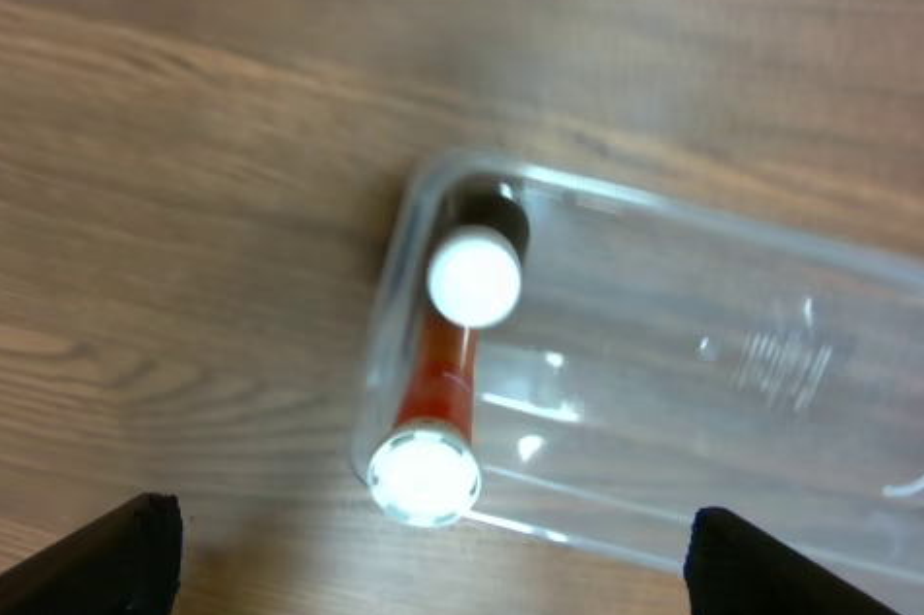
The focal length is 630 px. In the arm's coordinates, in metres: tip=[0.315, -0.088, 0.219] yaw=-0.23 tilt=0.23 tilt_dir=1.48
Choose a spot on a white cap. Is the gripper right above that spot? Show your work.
White cap: at (474, 264)
Where the gripper would land: (445, 273)
Offset right in the picture ≈ 0.011 m
Offset up in the picture ≈ 0.023 m
Picture right, in the arm's axes = (cos(yaw), sin(yaw)) = (cos(-0.23), sin(-0.23)) = (0.974, -0.228)
Picture up, in the arm's axes = (-sin(yaw), cos(yaw)) = (0.228, 0.974)
Move = offset right × picture right + offset up × picture up = 0.011 × (0.974, -0.228) + 0.023 × (0.228, 0.974) = (0.016, 0.020) m
Goal = tip + move = (0.315, -0.088) + (0.016, 0.020) = (0.331, -0.068) m
Length of the move = √(0.016² + 0.020²) = 0.026 m
Lined up (within 0.02 m)? 0.026 ≥ 0.02, so no
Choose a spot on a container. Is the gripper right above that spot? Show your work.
Container: at (746, 365)
Where the gripper would land: (445, 273)
Offset right in the picture ≈ 0.154 m
Offset up in the picture ≈ -0.044 m
Picture right, in the arm's axes = (cos(yaw), sin(yaw)) = (cos(-0.23), sin(-0.23)) = (0.974, -0.228)
Picture up, in the arm's axes = (-sin(yaw), cos(yaw)) = (0.228, 0.974)
Move = offset right × picture right + offset up × picture up = 0.154 × (0.974, -0.228) + (-0.044) × (0.228, 0.974) = (0.140, -0.078) m
Goal = tip + move = (0.315, -0.088) + (0.140, -0.078) = (0.455, -0.166) m
Length of the move = √(0.140² + (-0.078)²) = 0.160 m
Lined up (within 0.02 m)? 0.160 ≥ 0.02, so no
